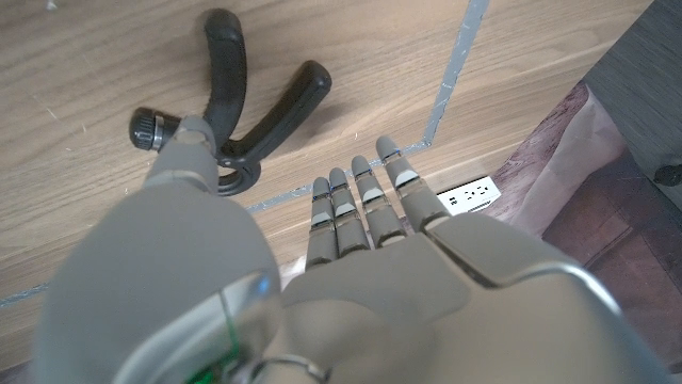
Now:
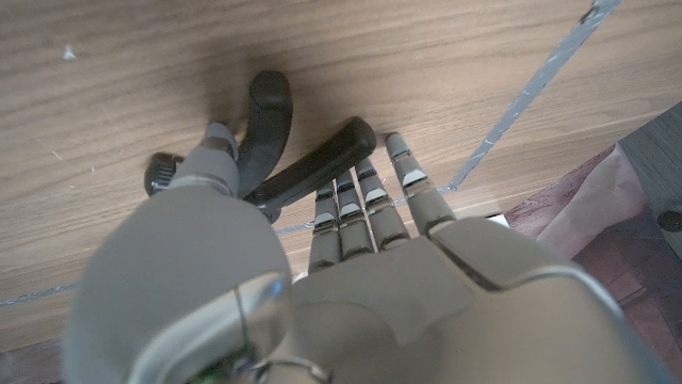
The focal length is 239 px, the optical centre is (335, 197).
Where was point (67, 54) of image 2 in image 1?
[50, 5]
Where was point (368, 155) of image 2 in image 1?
[325, 93]
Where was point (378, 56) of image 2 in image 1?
out of view
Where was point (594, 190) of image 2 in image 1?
[573, 140]
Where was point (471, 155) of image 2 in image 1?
[434, 102]
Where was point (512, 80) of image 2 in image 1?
[448, 13]
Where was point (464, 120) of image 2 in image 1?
[415, 60]
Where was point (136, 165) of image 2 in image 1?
[122, 123]
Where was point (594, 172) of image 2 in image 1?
[571, 123]
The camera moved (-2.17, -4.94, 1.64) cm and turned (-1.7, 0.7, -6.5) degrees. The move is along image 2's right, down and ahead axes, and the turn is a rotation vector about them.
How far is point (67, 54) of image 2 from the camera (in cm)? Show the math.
Match in image 1: (50, 5)
Lens distortion: small, but non-square pixels can throw off triangulation
Depth: about 8.9 cm
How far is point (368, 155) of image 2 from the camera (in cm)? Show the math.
Match in image 1: (325, 93)
Lens distortion: small, but non-square pixels can throw off triangulation
Depth: about 15.2 cm
